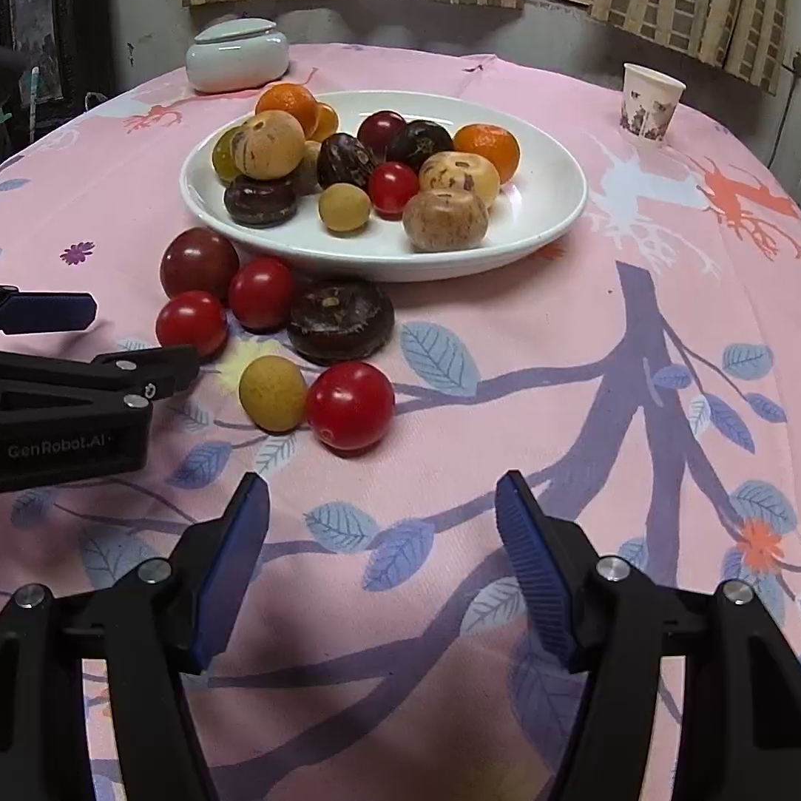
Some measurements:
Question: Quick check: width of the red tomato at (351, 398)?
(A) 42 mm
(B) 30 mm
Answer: B

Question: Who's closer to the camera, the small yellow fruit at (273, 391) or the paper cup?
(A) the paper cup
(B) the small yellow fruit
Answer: B

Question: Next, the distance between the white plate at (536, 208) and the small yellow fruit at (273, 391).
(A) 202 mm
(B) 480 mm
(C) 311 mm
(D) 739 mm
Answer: A

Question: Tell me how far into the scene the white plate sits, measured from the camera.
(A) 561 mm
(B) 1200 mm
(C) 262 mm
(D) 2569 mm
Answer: C

